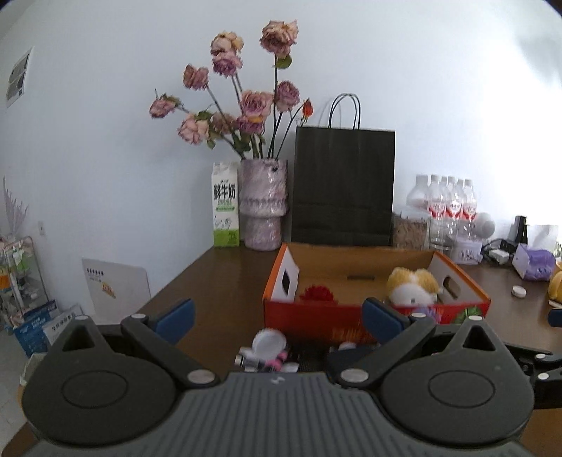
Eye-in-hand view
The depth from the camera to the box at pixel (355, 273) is 52.7 cm.
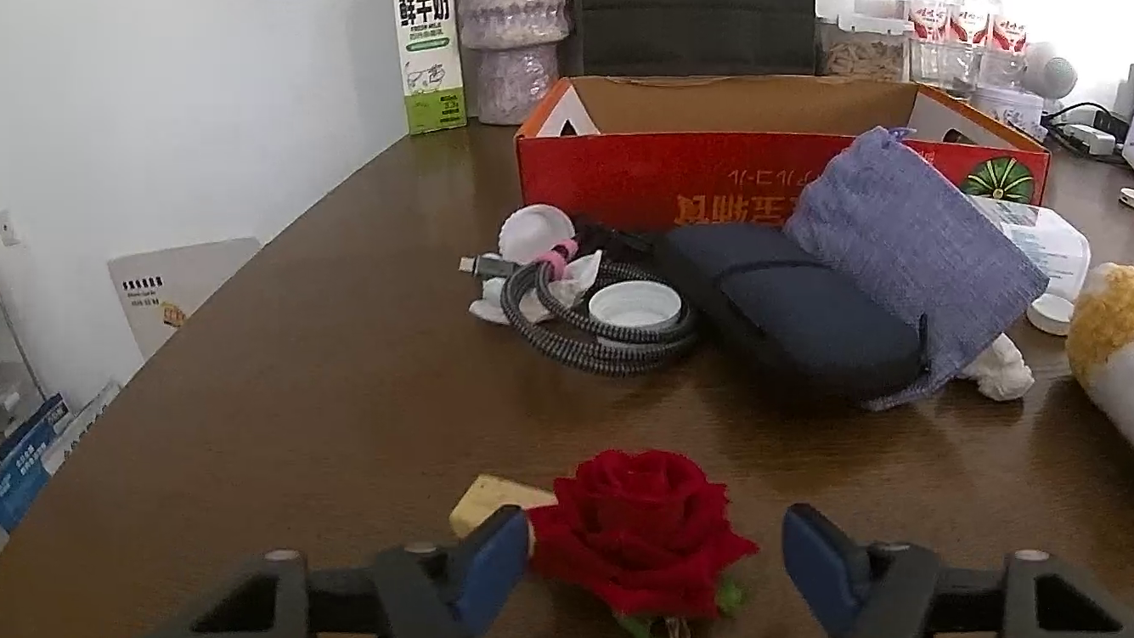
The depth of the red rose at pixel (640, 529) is 15.9 cm.
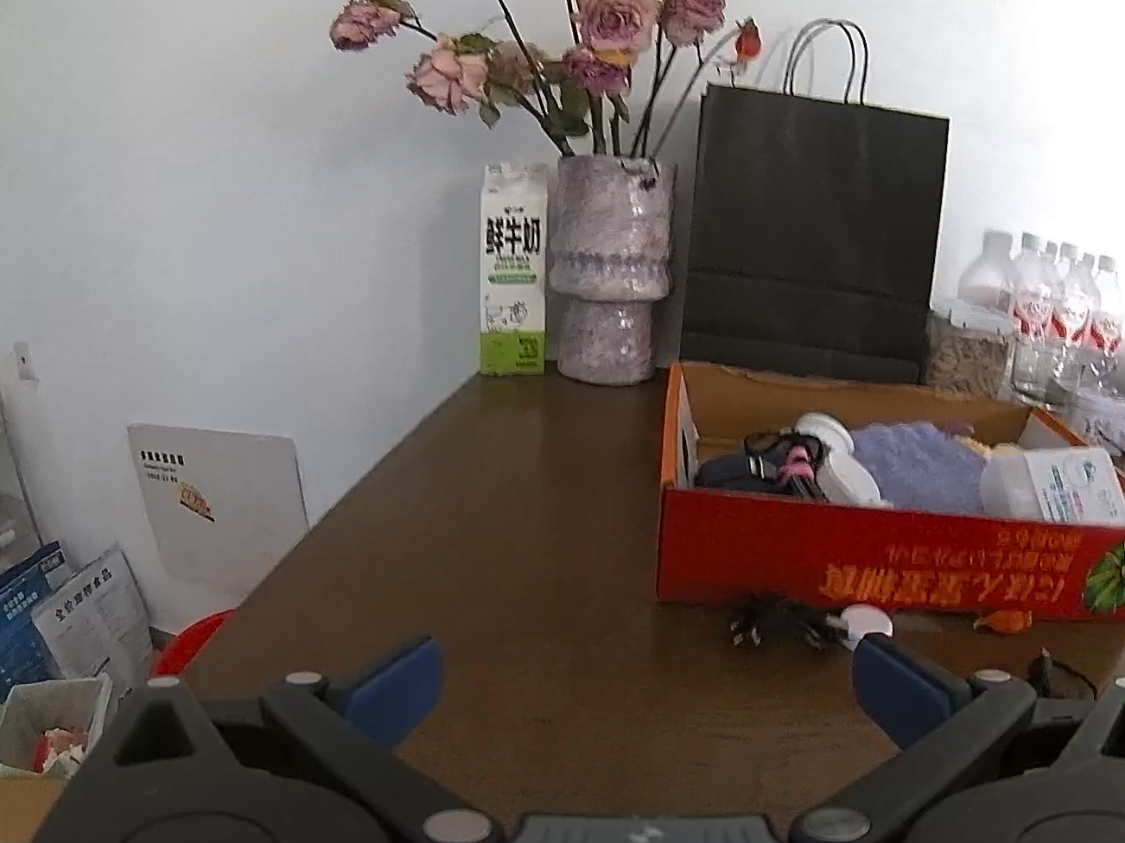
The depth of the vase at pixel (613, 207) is 59.5 cm.
